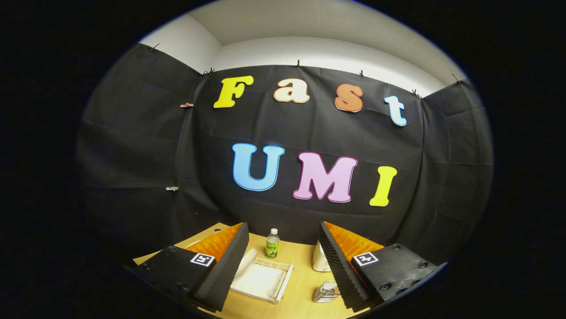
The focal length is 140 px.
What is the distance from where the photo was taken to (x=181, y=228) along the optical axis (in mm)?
780

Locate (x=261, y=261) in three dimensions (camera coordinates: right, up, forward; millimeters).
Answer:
(-118, -510, 525)

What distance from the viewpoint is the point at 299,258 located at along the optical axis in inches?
22.80

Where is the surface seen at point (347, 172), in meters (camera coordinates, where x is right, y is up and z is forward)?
(0.348, -0.047, 0.780)

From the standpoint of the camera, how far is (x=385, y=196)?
29.67 inches

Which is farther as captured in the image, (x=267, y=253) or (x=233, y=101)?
(x=233, y=101)

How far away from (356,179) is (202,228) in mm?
1173

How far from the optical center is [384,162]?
75.5cm

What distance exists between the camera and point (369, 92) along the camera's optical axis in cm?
76.1

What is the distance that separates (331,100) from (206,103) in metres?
0.906

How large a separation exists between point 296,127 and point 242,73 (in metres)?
0.691

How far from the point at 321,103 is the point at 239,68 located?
0.756 m

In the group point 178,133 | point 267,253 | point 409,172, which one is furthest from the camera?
point 178,133

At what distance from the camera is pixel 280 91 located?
828 millimetres

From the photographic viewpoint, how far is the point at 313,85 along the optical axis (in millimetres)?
800

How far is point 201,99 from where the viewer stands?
0.898 metres

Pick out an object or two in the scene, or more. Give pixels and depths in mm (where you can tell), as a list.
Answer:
- clear container (326, 292)
- table (300, 270): 479 mm
- plate (246, 261)
- small bottle (272, 244): 537 mm
- white wire rack (265, 279)

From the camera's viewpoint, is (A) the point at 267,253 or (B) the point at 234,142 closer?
(A) the point at 267,253
